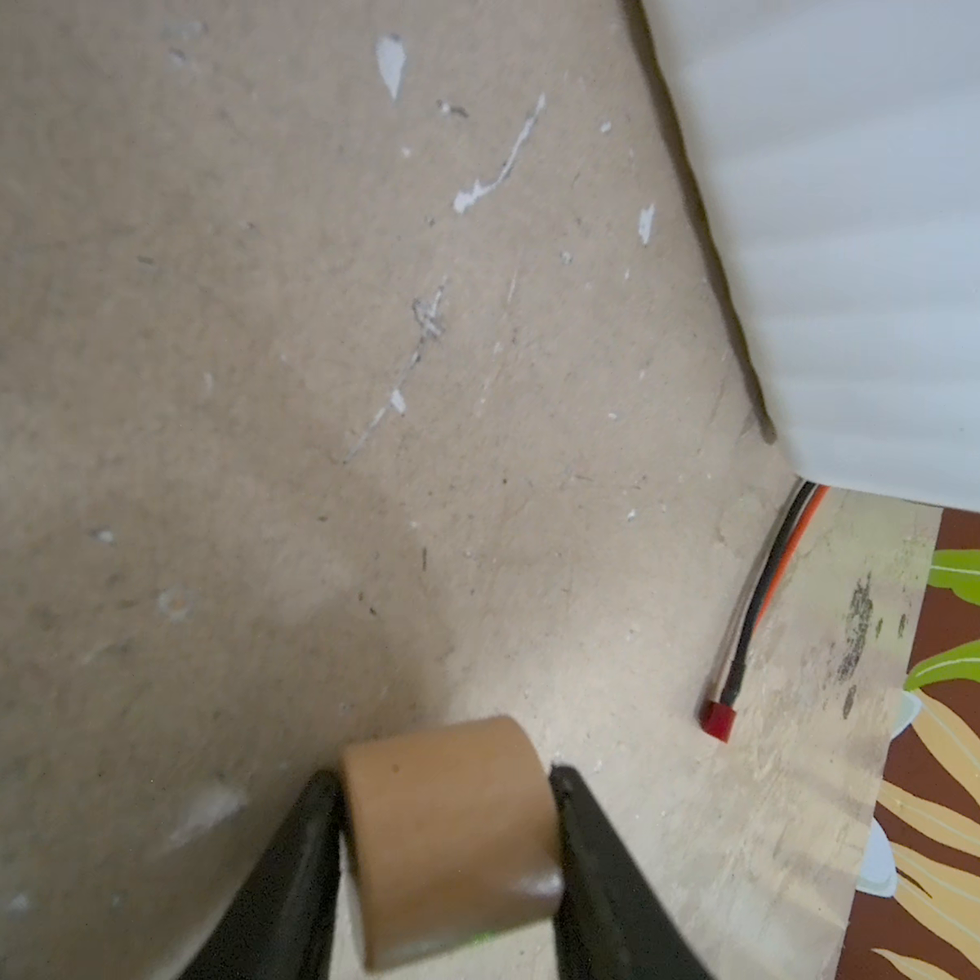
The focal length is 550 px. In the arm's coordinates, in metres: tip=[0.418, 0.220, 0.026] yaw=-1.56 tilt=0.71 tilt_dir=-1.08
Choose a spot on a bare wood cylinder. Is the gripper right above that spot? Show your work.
Bare wood cylinder: at (443, 823)
Spot straight below the gripper: (435, 801)
Error right in the picture ≈ -0.008 m
Error up in the picture ≈ 0.008 m (as if seen from straight overhead; perspective puts the point's pixel below the landing spot)
Picture right, in the arm's axes = (cos(yaw), sin(yaw)) = (cos(-1.56), sin(-1.56)) = (0.011, -1.000)
Picture up, in the arm's axes = (-sin(yaw), cos(yaw)) = (1.000, 0.011)
Move = error right × picture right + error up × picture up = -0.008 × (0.011, -1.000) + 0.008 × (1.000, 0.011) = (0.008, 0.008) m
New position = tip + move = (0.418, 0.220) + (0.008, 0.008) = (0.426, 0.228) m
Distance to move = √(0.008² + 0.008²) = 0.011 m
Lined up (within 0.02 m)? 0.011 < 0.02, so yes
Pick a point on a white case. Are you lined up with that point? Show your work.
White case: at (974, 254)
Spot straight below the gripper: (435, 801)
Error right in the picture ≈ 0.092 m
Error up in the picture ≈ 0.088 m
Picture right, in the arm's axes = (cos(yaw), sin(yaw)) = (cos(-1.56), sin(-1.56)) = (0.011, -1.000)
Picture up, in the arm's axes = (-sin(yaw), cos(yaw)) = (1.000, 0.011)
Move = error right × picture right + error up × picture up = 0.092 × (0.011, -1.000) + 0.088 × (1.000, 0.011) = (0.089, -0.091) m
New position = tip + move = (0.418, 0.220) + (0.089, -0.091) = (0.507, 0.129) m
Distance to move = √(0.089² + (-0.091)²) = 0.127 m
Lined up (within 0.02 m)? 0.127 ≥ 0.02, so no
